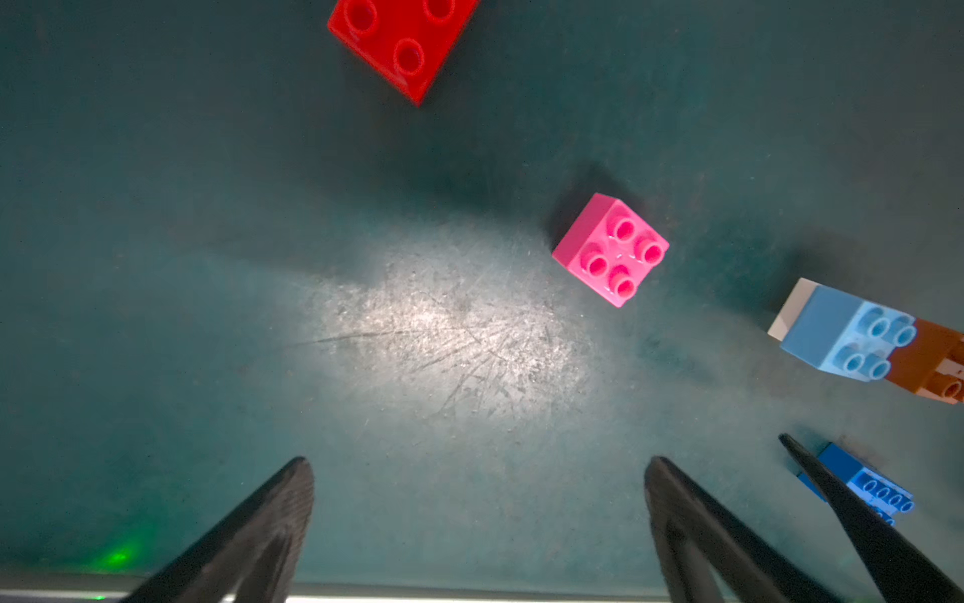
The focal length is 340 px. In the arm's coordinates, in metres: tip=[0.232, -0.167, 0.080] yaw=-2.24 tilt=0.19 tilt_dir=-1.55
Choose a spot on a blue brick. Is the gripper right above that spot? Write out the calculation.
Blue brick: pixel (845, 335)
Spot straight below the gripper: (457, 354)
Error right in the picture ≈ 0.171 m
Error up in the picture ≈ 0.011 m
Picture right, in the arm's axes = (cos(yaw), sin(yaw)) = (cos(-2.24), sin(-2.24)) = (-0.620, -0.784)
Picture up, in the arm's axes = (-sin(yaw), cos(yaw)) = (0.784, -0.620)
Move = error right × picture right + error up × picture up = 0.171 × (-0.620, -0.784) + 0.011 × (0.784, -0.620) = (-0.097, -0.141) m
Target = tip + move = (0.232, -0.167) + (-0.097, -0.141) = (0.135, -0.308) m
Distance to move = √((-0.097)² + (-0.141)²) = 0.171 m
Lined up (within 0.02 m)? 0.171 ≥ 0.02, so no
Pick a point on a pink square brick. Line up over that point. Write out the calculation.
Pink square brick: pixel (610, 247)
Spot straight below the gripper: (457, 354)
Error right in the picture ≈ 0.060 m
Error up in the picture ≈ 0.050 m
Picture right, in the arm's axes = (cos(yaw), sin(yaw)) = (cos(-2.24), sin(-2.24)) = (-0.620, -0.784)
Picture up, in the arm's axes = (-sin(yaw), cos(yaw)) = (0.784, -0.620)
Move = error right × picture right + error up × picture up = 0.060 × (-0.620, -0.784) + 0.050 × (0.784, -0.620) = (0.002, -0.078) m
Target = tip + move = (0.232, -0.167) + (0.002, -0.078) = (0.234, -0.245) m
Distance to move = √(0.002² + (-0.078)²) = 0.078 m
Lined up already (within 0.02 m)? 0.078 ≥ 0.02, so no
